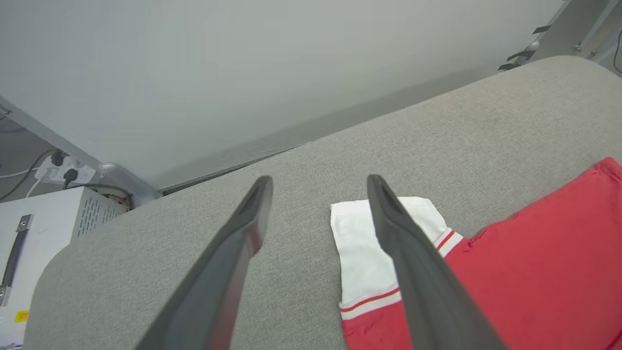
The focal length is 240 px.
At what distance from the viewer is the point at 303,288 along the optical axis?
0.26 meters

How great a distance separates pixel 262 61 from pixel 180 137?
0.25 metres

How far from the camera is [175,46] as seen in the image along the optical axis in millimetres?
359

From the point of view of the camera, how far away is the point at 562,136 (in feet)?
1.17

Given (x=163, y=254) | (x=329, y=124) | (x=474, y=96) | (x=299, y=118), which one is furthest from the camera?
(x=329, y=124)

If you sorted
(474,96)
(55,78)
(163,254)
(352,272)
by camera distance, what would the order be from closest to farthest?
(352,272), (163,254), (55,78), (474,96)

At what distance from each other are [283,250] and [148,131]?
392mm

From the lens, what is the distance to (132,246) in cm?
30.4

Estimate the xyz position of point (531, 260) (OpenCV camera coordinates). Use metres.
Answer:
(0.256, 0.110, 0.263)

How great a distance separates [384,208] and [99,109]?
0.52 m

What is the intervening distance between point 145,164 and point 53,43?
0.986 feet

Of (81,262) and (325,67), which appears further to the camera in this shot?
(325,67)

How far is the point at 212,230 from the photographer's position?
0.998ft

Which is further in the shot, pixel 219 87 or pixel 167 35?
pixel 219 87

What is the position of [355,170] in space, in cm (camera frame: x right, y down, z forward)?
(6.5, 0.6, 34.0)

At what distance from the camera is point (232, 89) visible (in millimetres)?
458

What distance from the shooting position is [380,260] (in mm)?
265

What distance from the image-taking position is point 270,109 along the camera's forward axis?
0.54 meters

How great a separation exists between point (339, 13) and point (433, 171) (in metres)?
0.31

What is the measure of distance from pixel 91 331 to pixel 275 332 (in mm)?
217

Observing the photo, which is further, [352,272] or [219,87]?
[219,87]

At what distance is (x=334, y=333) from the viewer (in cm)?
23.8

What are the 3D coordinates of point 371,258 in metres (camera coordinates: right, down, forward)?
(0.070, 0.105, 0.267)
